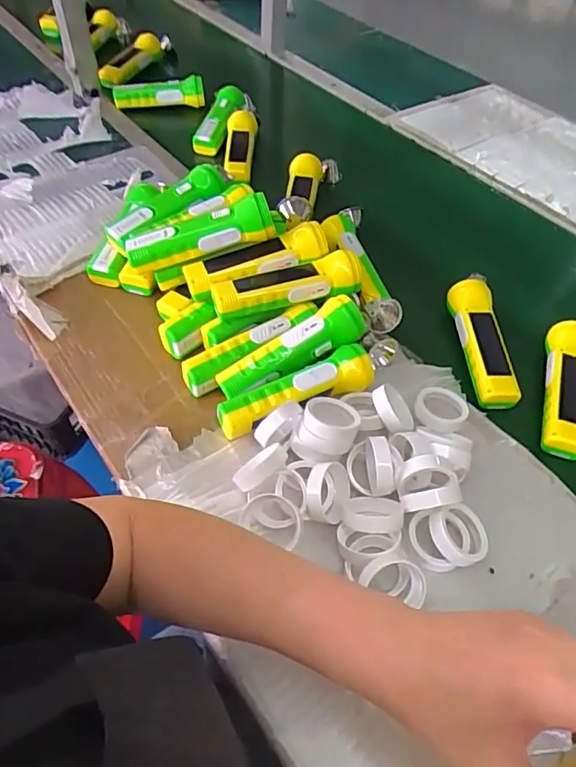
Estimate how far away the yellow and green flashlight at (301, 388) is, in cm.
52.4
